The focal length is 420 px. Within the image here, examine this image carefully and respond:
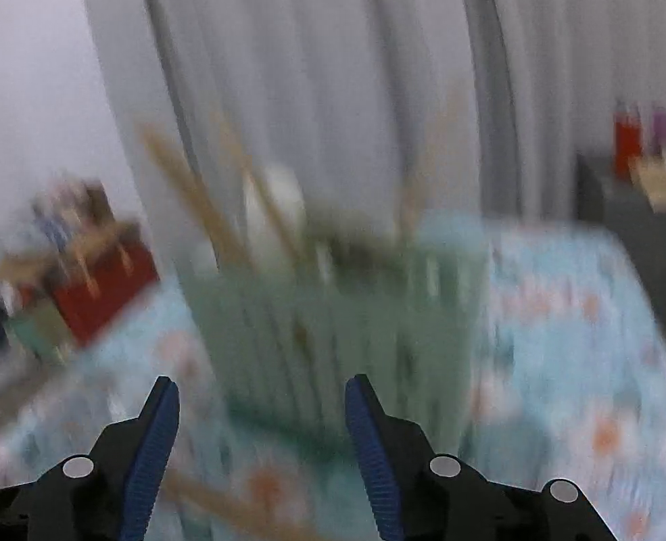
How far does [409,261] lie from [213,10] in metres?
1.383

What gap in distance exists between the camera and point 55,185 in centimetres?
131.1

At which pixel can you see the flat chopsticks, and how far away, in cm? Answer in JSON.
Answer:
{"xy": [293, 531], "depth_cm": 21.2}

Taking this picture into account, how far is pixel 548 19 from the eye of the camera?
864mm

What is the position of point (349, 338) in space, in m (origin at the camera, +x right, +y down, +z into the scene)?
(0.009, 0.033, 0.205)

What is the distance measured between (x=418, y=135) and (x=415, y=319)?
3.808 ft

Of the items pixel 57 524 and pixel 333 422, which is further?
pixel 333 422

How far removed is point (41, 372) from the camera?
117.9cm

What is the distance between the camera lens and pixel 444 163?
1120mm

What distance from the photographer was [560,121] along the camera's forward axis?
3.313 feet

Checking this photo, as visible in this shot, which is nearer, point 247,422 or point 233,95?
point 247,422

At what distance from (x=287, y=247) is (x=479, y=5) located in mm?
1031

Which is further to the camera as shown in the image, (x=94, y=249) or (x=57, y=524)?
(x=94, y=249)

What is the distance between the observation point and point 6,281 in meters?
1.102

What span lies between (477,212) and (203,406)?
3.330 feet

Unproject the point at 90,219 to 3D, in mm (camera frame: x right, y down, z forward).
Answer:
(-890, -200, 1354)

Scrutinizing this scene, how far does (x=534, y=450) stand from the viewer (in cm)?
23.4

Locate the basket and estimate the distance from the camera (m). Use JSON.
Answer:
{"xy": [334, 328], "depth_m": 0.207}

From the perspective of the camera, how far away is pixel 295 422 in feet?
0.887
